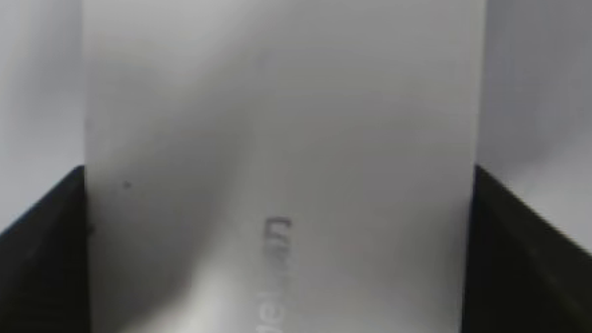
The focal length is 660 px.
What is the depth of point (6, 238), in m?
0.092
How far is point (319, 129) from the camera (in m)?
0.098
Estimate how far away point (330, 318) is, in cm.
10.2
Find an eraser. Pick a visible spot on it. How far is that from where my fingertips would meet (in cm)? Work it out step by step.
Where the fingertips would meet: pixel (273, 208), depth ≈ 12.1 cm
Eraser: pixel (284, 123), depth ≈ 9.8 cm
Forward = object depth − fingertip depth = 9.8 − 12.1 = -2.3 cm
Right of the fingertips ≈ 0.2 cm
Down from the fingertips ≈ -1.7 cm
Total distance = √(forward² + right² + down²) = √((-2.3)² + 0.2² + (-1.7)²) = 2.9 cm
